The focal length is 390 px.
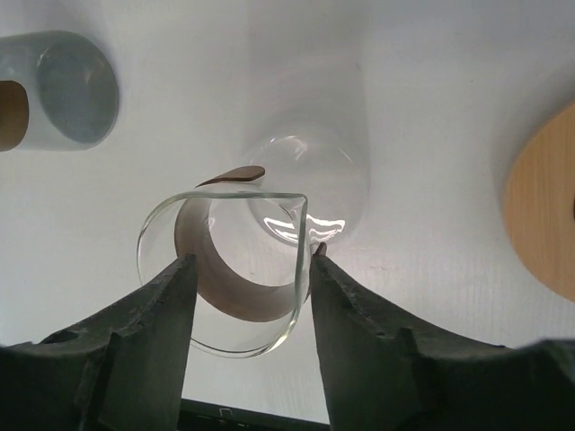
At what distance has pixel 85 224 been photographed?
1.121 ft

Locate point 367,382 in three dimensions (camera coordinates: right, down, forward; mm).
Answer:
(15, 32, 74)

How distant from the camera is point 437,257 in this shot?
256 mm

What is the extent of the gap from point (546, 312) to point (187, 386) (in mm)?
302

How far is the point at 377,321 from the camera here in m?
0.084

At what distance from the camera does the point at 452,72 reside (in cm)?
22.2

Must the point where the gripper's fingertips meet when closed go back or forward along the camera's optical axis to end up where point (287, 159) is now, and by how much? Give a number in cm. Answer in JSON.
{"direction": "forward", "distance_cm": 11.7}

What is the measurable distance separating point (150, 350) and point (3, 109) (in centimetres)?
21.1

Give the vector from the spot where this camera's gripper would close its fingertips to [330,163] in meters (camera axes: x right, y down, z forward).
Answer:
(0.041, -0.051, 0.109)

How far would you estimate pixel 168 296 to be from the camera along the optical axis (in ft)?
0.315

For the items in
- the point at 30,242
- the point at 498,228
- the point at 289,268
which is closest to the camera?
the point at 498,228

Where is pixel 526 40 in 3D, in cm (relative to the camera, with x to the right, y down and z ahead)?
(12.2, -9.0, 20.8)

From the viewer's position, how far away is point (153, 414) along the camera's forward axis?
0.266 feet

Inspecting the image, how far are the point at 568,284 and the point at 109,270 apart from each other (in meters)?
0.344

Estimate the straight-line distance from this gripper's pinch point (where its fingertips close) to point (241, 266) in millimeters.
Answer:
159

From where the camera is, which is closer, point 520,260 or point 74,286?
point 520,260

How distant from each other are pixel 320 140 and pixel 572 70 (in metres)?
0.135

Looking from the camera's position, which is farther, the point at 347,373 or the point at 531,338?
the point at 531,338

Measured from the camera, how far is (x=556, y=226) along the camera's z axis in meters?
0.209

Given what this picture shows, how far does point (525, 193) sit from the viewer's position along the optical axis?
0.209 metres

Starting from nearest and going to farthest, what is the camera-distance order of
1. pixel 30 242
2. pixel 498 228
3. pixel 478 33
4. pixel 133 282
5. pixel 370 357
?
pixel 370 357, pixel 478 33, pixel 498 228, pixel 133 282, pixel 30 242

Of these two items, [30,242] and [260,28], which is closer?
[260,28]

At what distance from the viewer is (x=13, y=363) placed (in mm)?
37

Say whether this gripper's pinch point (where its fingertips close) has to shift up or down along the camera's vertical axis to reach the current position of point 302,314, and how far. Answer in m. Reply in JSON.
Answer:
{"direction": "down", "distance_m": 0.060}

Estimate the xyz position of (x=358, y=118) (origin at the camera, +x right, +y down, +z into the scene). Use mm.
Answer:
(43, -60, 244)

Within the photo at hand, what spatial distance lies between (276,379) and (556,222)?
0.235 metres

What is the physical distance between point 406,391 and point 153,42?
0.282 metres
